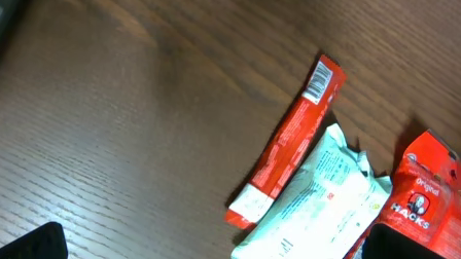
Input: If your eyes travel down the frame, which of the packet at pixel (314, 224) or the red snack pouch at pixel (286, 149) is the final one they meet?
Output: the packet
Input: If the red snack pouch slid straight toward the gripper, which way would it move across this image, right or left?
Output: left
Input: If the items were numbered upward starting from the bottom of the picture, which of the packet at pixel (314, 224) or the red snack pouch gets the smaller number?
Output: the packet
